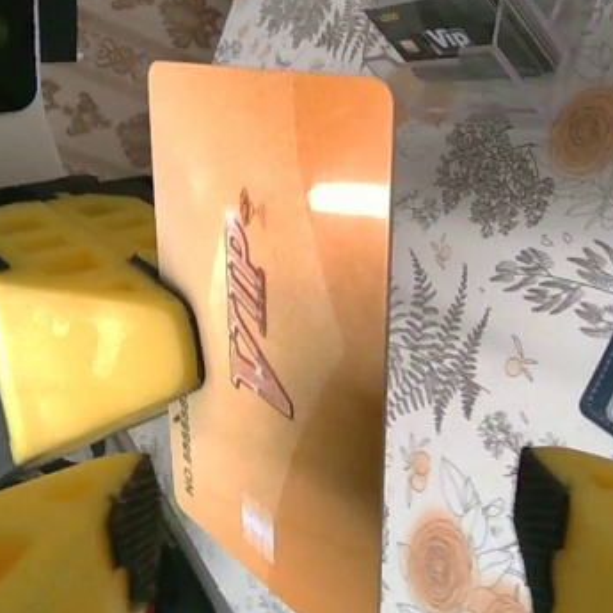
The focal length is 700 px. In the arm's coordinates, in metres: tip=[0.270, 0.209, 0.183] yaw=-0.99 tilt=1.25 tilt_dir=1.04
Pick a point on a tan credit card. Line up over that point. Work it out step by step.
Tan credit card: at (272, 160)
Spot straight below the gripper: (340, 482)
Error right in the picture ~ 0.014 m, after correcting for the viewing angle (in raw pixels, the point is left of the landing spot)
Error up in the picture ~ 0.036 m
Picture right, in the arm's axes = (cos(yaw), sin(yaw)) = (cos(-0.99), sin(-0.99)) = (0.549, -0.836)
Picture up, in the arm's axes = (-sin(yaw), cos(yaw)) = (0.836, 0.549)
Move = error right * picture right + error up * picture up = 0.014 * (0.549, -0.836) + 0.036 * (0.836, 0.549) = (0.038, 0.008) m
Target = tip + move = (0.270, 0.209) + (0.038, 0.008) = (0.308, 0.217) m
Distance to move = sqrt(0.038**2 + 0.008**2) = 0.039 m
Lined up before the move (within 0.02 m)? 0.039 >= 0.02, so no
